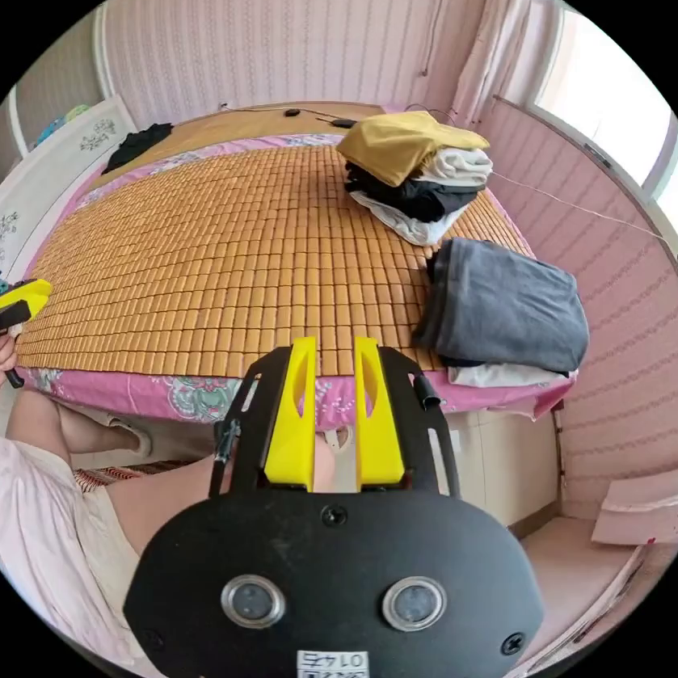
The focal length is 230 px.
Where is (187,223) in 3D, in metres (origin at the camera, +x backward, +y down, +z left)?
(-0.433, -0.280, 0.367)

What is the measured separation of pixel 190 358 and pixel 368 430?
1.073 ft

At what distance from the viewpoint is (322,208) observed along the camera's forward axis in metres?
0.460

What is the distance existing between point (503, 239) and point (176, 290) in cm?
77.5

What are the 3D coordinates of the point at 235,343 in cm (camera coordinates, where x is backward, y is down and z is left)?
(-31.6, 0.6, 15.4)

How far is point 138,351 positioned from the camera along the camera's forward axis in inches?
11.53

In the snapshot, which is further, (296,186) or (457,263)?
(296,186)

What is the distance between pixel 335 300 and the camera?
359 mm

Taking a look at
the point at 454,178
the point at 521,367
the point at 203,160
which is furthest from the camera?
the point at 203,160

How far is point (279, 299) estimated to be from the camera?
351mm

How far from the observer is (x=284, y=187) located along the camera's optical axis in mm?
499

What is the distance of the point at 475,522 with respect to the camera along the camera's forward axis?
1.54 inches

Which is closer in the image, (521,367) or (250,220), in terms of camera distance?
(521,367)

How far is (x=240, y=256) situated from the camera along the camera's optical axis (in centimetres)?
38.5

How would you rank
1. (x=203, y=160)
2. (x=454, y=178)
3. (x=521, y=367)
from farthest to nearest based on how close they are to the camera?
(x=203, y=160) > (x=454, y=178) > (x=521, y=367)

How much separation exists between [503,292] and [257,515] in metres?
0.384

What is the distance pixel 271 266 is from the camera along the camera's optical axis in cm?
37.8

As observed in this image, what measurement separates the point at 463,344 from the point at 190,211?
66.5cm

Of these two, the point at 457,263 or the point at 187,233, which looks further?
the point at 187,233

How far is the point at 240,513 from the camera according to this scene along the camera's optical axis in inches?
1.67

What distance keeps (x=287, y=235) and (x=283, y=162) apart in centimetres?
38.8

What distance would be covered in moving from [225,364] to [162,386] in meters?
0.114

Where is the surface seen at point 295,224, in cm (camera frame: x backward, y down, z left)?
(-43.0, -23.8, 9.0)
